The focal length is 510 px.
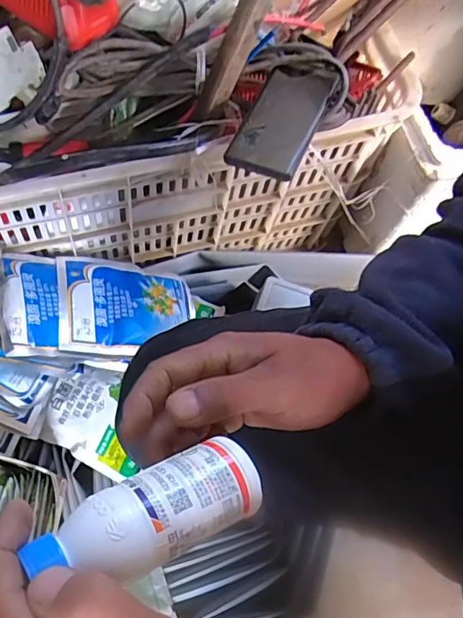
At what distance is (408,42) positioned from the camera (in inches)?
30.76

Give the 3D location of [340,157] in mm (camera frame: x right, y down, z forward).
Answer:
(129, -188, 721)

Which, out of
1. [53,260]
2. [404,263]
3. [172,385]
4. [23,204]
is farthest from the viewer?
[53,260]

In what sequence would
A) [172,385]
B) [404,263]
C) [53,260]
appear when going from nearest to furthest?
[172,385] < [404,263] < [53,260]

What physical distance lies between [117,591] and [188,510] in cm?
5.5

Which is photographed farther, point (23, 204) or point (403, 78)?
point (403, 78)

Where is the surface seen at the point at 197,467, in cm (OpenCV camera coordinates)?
(-1.9, 7.9, 24.3)

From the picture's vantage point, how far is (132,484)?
229 millimetres

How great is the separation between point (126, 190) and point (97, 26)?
0.18 metres

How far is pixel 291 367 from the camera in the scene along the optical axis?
0.31 metres

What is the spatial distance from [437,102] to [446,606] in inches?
28.50

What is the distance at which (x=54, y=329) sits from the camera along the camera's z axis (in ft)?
2.00

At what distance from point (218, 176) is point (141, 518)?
1.696 feet

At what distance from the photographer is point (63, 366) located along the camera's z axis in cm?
61.0

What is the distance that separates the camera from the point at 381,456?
0.43m

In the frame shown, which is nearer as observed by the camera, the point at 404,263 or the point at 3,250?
the point at 404,263

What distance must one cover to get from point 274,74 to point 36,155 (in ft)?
0.96

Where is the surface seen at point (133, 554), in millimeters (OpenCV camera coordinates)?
(-44, 108, 207)

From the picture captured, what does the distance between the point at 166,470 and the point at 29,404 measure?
0.39 meters

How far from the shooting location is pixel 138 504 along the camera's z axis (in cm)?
21.9

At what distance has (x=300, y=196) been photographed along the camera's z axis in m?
0.77

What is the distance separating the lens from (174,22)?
0.64 m
